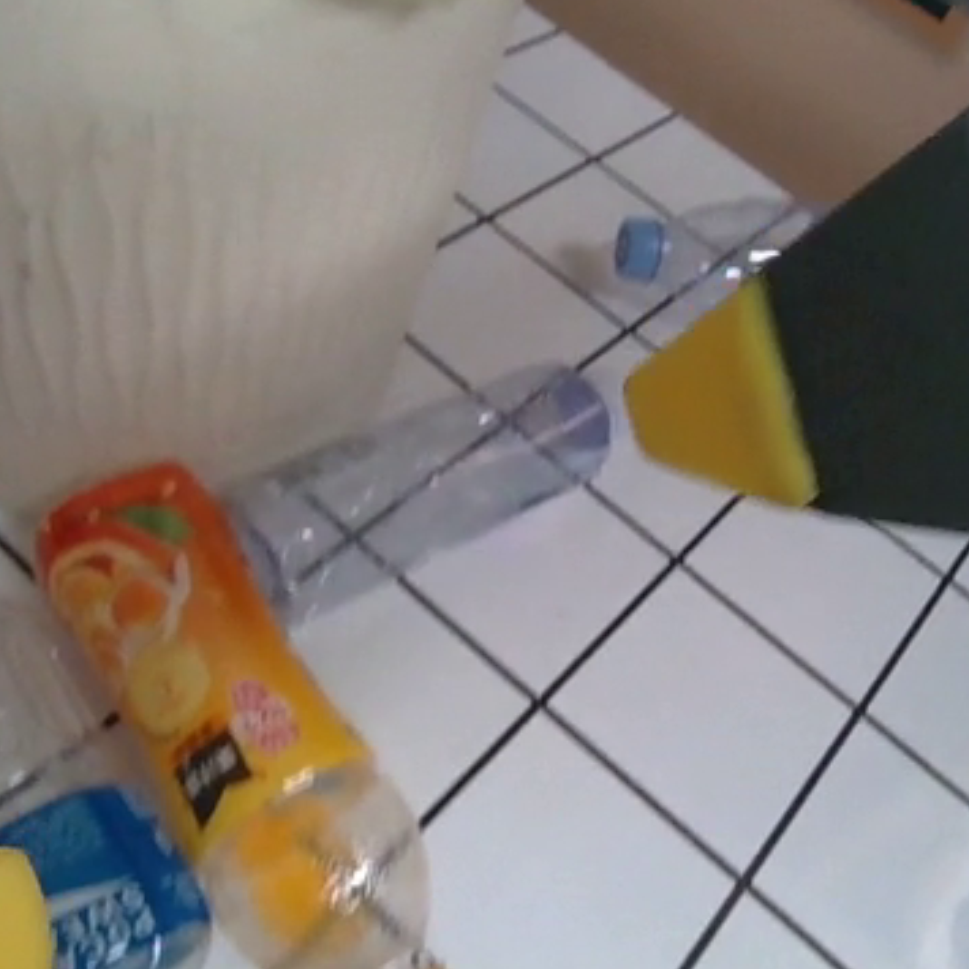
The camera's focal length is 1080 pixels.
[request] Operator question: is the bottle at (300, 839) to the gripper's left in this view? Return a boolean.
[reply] true
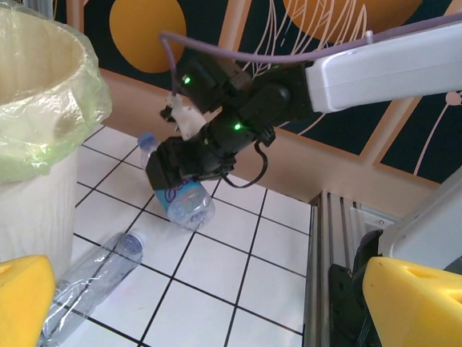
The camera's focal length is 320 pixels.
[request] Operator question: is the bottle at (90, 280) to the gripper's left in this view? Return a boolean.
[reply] true
